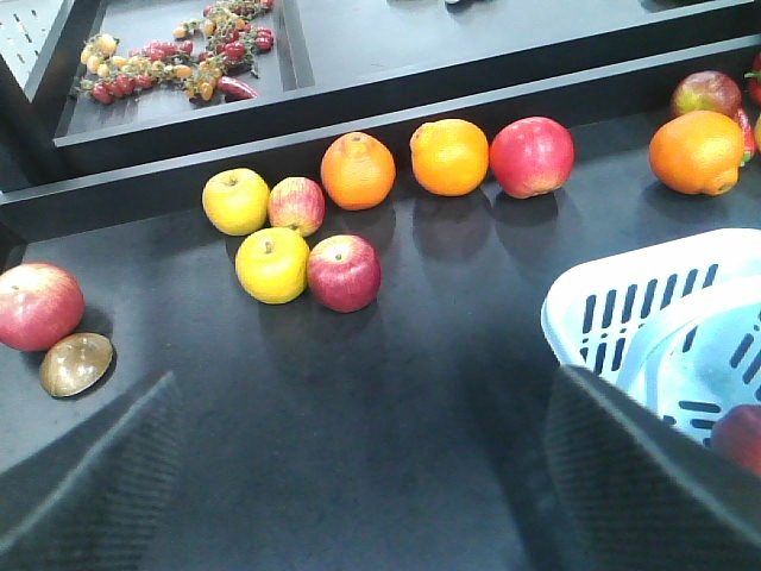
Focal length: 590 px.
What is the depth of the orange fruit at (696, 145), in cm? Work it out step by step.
True size ~ 8.8 cm
Endpoints: (696, 111), (696, 193)
Size in pixels = 193 - 111 = 82 px
Depth = focal length * true size / size in pixels = 590 * 8.8 / 82 = 63.3 cm
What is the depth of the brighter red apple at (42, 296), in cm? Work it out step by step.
True size ~ 9.1 cm
Endpoints: (42, 262), (42, 350)
Size in pixels = 350 - 262 = 88 px
Depth = focal length * true size / size in pixels = 590 * 9.1 / 88 = 61.0 cm
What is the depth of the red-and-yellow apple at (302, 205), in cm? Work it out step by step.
True size ~ 6.6 cm
Endpoints: (269, 194), (323, 213)
Size in pixels = sqrt((323 - 269)**2 + (213 - 194)**2) = 57 px
Depth = focal length * true size / size in pixels = 590 * 6.6 / 57 = 68.3 cm
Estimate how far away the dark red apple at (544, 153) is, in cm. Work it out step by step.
True size ~ 9.2 cm
Endpoints: (491, 166), (573, 146)
Size in pixels = sqrt((573 - 491)**2 + (166 - 146)**2) = 84 px
Depth = focal length * true size / size in pixels = 590 * 9.2 / 84 = 64.6 cm
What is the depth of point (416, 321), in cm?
60.6
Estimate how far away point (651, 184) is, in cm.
69.9
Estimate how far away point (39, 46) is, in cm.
126.8
